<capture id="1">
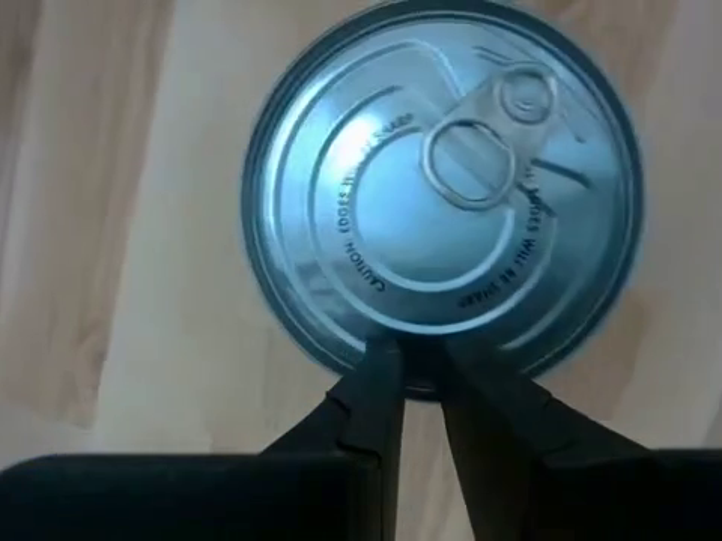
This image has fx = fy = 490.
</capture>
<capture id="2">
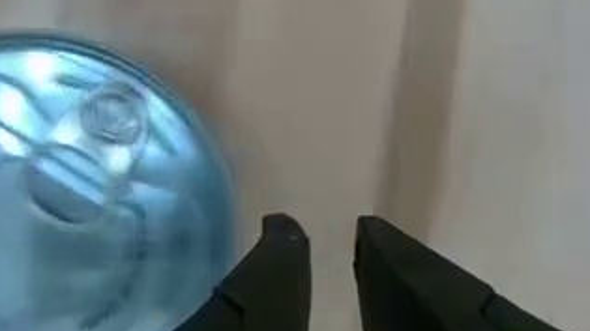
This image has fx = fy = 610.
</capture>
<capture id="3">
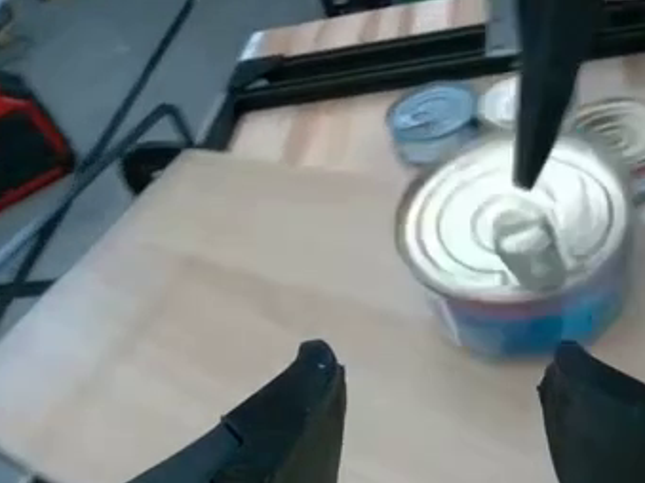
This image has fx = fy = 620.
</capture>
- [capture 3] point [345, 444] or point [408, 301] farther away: point [408, 301]
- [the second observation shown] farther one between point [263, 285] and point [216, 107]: point [216, 107]
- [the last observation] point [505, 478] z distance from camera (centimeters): 19.4
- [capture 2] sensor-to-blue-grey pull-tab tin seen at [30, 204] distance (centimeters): 13.9
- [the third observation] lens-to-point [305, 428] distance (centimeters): 7.4
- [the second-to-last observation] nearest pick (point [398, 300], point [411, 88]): point [398, 300]
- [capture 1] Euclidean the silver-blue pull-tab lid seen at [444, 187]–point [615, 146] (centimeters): 3.8
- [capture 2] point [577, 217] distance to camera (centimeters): 16.2
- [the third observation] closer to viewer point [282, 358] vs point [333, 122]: point [282, 358]
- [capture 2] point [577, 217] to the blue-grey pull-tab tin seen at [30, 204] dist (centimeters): 13.7
